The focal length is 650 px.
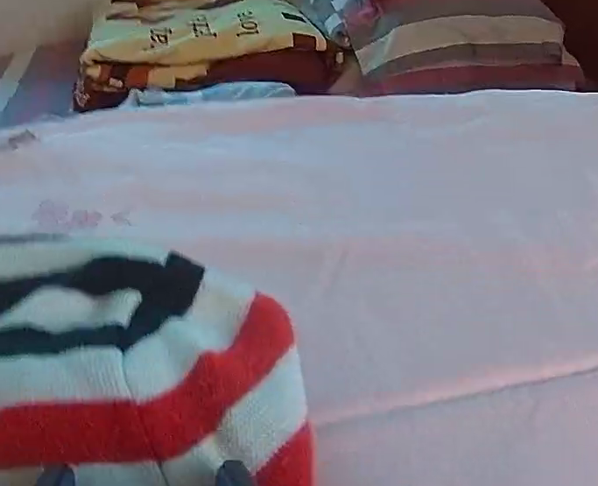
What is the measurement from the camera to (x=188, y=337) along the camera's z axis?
188mm

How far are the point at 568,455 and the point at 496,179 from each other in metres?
0.194

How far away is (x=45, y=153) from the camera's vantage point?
384 mm

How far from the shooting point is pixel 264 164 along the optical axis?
376 mm

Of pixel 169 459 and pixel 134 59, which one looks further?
pixel 134 59

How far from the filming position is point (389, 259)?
0.300m

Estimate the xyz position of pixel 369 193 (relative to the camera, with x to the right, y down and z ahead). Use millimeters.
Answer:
(38, -27, 350)

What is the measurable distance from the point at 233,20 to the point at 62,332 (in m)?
1.158

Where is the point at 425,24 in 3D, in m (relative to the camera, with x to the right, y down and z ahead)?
(0.244, -0.397, 1.133)

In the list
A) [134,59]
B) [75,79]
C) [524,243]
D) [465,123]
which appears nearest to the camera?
[524,243]

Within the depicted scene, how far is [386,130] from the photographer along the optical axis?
1.374 ft

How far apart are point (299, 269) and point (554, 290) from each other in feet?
0.392

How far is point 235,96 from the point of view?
0.933 metres

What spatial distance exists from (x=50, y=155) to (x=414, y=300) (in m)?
0.243

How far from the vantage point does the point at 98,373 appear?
6.72 inches

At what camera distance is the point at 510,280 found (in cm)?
29.2

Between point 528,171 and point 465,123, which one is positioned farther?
point 465,123

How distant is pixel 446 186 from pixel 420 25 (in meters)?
0.865

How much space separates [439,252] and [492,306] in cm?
4.3

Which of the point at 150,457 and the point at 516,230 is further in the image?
the point at 516,230

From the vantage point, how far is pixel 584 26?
1340 millimetres

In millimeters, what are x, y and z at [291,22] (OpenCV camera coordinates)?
(1, -438, 1252)

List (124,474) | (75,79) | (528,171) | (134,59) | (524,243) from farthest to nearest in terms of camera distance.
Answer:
(75,79) > (134,59) > (528,171) > (524,243) > (124,474)
